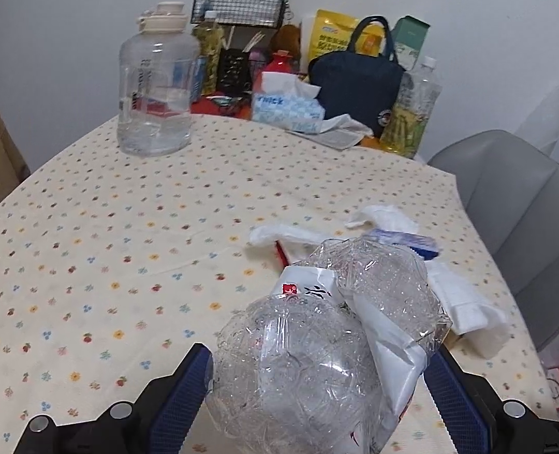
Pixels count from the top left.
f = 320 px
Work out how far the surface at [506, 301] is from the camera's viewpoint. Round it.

about 31 cm

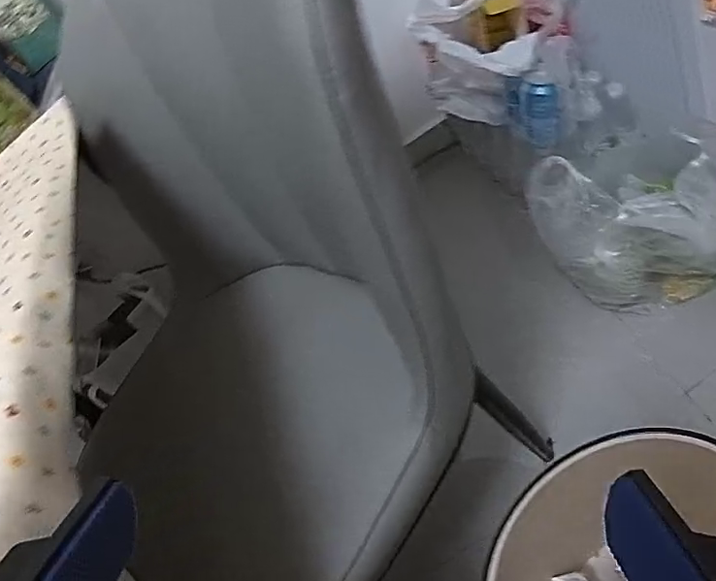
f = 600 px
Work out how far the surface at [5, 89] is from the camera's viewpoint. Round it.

about 57 cm

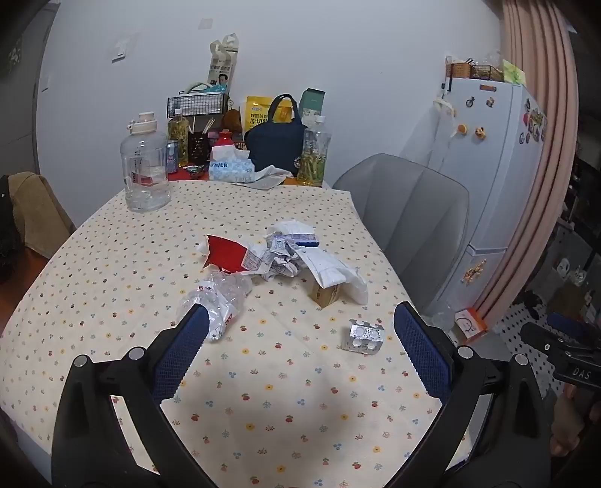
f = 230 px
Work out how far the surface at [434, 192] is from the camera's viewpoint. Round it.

about 61 cm

